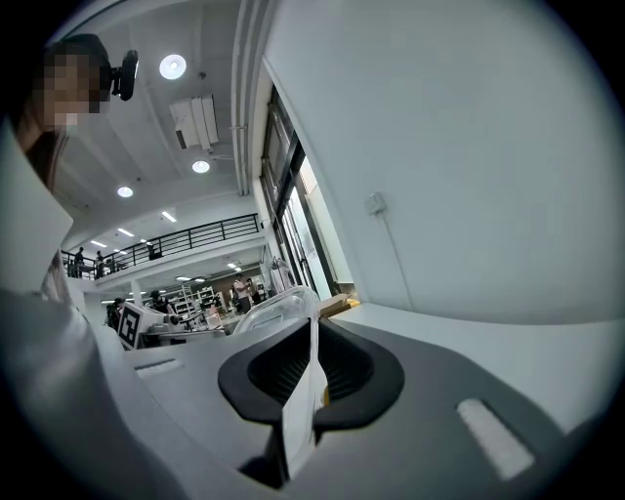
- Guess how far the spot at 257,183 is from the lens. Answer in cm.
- 479.3 centimetres.
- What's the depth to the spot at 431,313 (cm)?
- 48.4 centimetres.
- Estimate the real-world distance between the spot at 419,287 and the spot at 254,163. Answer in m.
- 5.226 metres.
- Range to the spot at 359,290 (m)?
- 0.900 metres.
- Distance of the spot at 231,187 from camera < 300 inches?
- Yep.
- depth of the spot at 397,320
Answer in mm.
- 517 millimetres.
